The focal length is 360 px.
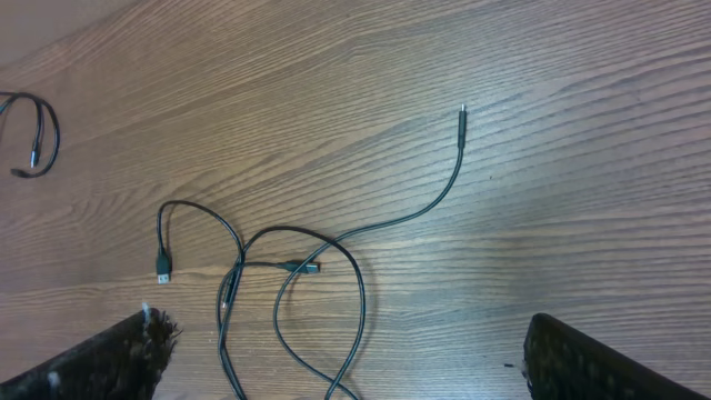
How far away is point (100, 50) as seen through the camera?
52.1 centimetres

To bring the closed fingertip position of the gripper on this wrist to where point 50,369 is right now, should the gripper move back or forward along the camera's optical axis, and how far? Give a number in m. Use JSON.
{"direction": "back", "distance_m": 0.032}

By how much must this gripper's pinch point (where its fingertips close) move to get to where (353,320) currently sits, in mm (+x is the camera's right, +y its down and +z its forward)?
(2, 98, 296)

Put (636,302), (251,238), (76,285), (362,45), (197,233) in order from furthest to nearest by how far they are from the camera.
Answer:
(76,285), (197,233), (251,238), (362,45), (636,302)

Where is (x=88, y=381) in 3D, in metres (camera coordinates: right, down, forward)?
(-0.048, 0.033, 0.065)

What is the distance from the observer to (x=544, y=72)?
322 millimetres

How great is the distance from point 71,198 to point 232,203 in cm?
30.4

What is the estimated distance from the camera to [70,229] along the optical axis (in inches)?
21.72

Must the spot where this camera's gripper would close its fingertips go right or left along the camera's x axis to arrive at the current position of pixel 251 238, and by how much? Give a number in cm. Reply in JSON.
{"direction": "left", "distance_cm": 12.0}

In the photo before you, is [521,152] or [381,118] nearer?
[521,152]

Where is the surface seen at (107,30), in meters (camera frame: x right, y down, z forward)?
(-0.354, -0.243, 0.516)

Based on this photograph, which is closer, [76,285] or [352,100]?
[352,100]

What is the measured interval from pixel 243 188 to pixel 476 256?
27.5 cm

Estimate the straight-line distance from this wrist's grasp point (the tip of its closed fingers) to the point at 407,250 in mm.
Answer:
280

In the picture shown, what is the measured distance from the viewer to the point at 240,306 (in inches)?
17.41

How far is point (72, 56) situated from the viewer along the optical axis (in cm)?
54.3

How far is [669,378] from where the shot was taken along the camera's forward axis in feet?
0.965

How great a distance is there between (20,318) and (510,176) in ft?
2.569

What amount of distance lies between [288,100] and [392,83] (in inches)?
4.84

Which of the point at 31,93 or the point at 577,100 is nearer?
the point at 577,100

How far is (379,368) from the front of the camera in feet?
1.252

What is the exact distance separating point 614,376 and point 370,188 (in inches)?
12.65

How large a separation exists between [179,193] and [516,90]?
0.415 metres

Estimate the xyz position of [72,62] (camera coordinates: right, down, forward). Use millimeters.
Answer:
(-425, -207, 543)

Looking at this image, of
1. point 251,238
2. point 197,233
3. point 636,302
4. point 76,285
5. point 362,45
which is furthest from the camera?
point 76,285

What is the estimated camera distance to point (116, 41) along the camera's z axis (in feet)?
1.674

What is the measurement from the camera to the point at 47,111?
1.857 ft
